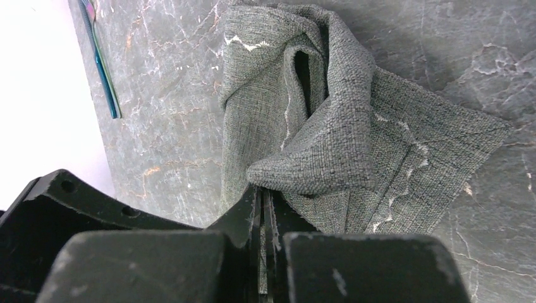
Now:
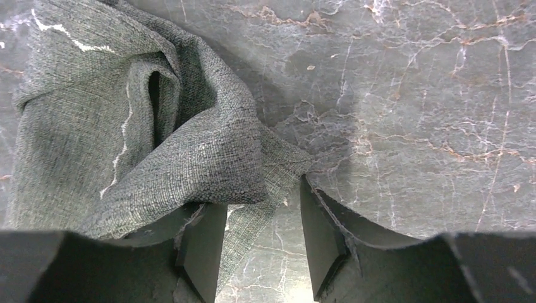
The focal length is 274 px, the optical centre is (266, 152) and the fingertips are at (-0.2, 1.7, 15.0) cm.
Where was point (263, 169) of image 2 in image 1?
[431, 146]
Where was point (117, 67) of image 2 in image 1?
[277, 61]
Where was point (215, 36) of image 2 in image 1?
[362, 3]
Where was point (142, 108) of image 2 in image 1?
[294, 90]
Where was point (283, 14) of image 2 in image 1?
out of view
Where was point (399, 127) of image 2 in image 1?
out of view
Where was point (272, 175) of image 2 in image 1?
[444, 153]
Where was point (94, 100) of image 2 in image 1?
[265, 94]
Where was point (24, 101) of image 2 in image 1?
[223, 102]
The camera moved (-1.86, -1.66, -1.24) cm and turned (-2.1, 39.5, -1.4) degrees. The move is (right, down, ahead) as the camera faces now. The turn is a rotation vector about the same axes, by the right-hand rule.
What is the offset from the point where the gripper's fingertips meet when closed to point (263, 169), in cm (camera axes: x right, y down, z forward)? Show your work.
In image 1: (431, 146)
Lens distortion: small
Without the rotation = (431, 146) rotated by (2.1, -39.5, 1.4) degrees = (226, 138)
Parallax in x = 226 - 263 = -37 px
Pixels from centre = 226 - 266 = -40 px
Depth = (focal length · move right - pixels from centre · move ahead) / parallax = (274 · (-1.86) - (-40) · (-1.24)) / (-37) = (-509.64 - 49.6) / (-37) = -559.24 / (-37) = 15.1 cm
Right of the camera = (x - centre x) · depth / focal length = (263 - 266) · 15.1 / 274 = -0.2 cm
Down from the camera = (y - centre y) · depth / focal length = (169 - 152) · 15.1 / 274 = 0.9 cm
From the fingertips = (right, down, depth) - fingertips = (-0.2, 0.9, 15.1) - (-0.2, 1.7, 15.0) = (0.0, -0.8, 0.1) cm
Between the fingers? maybe
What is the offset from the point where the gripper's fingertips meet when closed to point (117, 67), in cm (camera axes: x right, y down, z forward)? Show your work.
In image 1: (277, 61)
Lens distortion: small
Without the rotation = (277, 61) rotated by (2.1, -39.5, 1.4) degrees = (60, 22)
Parallax in x = 60 - 117 = -57 px
Pixels from centre = 60 - 266 = -206 px
Depth = (focal length · move right - pixels from centre · move ahead) / parallax = (274 · (-1.86) - (-206) · (-1.24)) / (-57) = (-509.64 - 255.44) / (-57) = -765.08 / (-57) = 13.4 cm
Right of the camera = (x - centre x) · depth / focal length = (117 - 266) · 13.4 / 274 = -7.3 cm
Down from the camera = (y - centre y) · depth / focal length = (67 - 152) · 13.4 / 274 = -4.2 cm
From the fingertips = (right, down, depth) - fingertips = (-7.3, -4.2, 13.4) - (-0.2, 1.7, 15.0) = (-7.1, -5.9, -1.6) cm
Between the fingers? no
